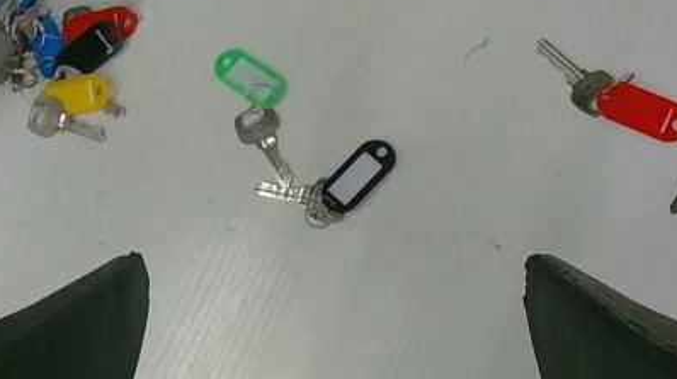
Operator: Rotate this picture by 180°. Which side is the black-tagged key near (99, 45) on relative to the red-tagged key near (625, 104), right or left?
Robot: right
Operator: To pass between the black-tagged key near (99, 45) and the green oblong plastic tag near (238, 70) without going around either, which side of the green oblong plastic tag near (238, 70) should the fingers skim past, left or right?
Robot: left
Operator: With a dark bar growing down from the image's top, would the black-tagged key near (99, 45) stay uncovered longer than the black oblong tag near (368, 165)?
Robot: no
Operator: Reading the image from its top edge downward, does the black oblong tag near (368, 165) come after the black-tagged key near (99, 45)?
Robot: yes
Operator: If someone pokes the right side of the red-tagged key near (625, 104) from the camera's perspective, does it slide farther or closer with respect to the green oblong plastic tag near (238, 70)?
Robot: closer
